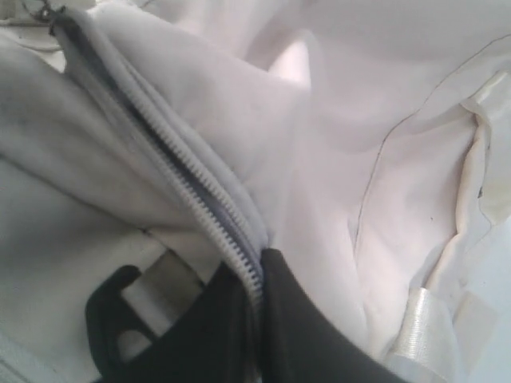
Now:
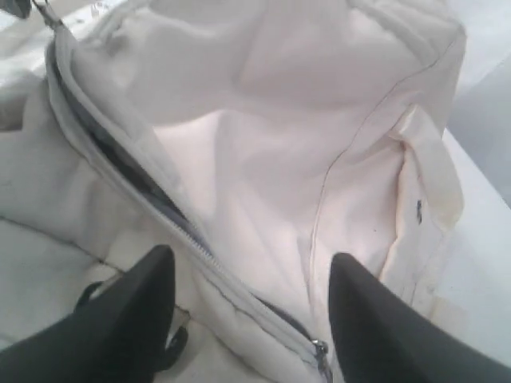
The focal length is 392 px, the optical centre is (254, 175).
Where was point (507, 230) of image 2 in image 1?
out of view
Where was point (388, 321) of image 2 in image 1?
on the gripper
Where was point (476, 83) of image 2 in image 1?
out of view
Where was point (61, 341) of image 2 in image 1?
on the gripper
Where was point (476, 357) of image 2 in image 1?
on the gripper
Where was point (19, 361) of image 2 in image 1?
on the gripper
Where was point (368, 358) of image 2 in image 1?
on the gripper
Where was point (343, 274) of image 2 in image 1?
on the gripper
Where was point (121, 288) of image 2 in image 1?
on the gripper
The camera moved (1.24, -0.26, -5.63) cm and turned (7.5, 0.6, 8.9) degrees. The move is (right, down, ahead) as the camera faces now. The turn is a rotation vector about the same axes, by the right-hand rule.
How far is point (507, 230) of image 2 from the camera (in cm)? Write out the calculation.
In image 1: out of view, so can't triangulate
Estimated depth: about 54.1 cm
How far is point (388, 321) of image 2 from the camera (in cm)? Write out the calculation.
In image 1: it moves with the camera, so can't triangulate
Estimated depth: about 8.1 cm
